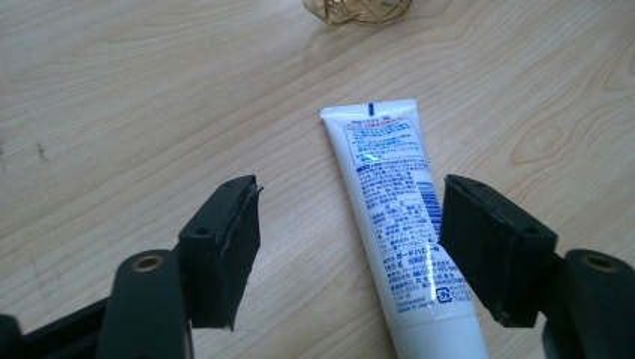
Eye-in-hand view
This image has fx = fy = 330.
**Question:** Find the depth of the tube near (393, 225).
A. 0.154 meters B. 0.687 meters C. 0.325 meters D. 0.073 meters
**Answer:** A

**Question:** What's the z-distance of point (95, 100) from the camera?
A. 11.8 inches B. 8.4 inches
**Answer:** B

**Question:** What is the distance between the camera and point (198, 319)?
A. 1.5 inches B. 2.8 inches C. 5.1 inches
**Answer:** B

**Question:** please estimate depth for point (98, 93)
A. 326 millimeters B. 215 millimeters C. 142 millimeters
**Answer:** B

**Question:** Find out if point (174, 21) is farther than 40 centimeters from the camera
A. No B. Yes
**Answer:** A

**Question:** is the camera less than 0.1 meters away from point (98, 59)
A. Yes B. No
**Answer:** B

